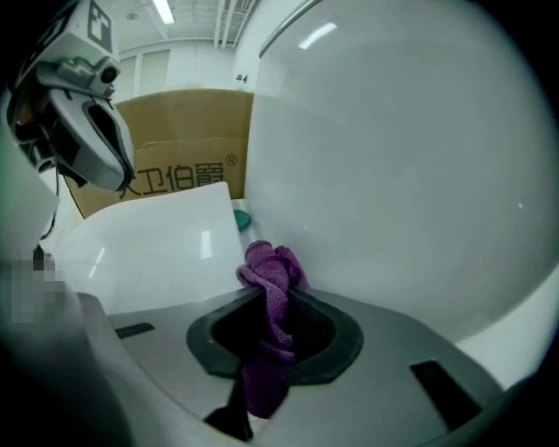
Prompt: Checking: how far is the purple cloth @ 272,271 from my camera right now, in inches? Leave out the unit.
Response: 4.1

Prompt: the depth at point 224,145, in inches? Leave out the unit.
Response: 12.8

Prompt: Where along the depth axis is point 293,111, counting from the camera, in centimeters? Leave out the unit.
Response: 9.6

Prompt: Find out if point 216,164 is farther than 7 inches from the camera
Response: yes

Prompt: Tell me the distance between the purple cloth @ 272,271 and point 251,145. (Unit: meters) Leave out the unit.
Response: 0.227

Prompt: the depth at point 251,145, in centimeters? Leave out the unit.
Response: 22.9

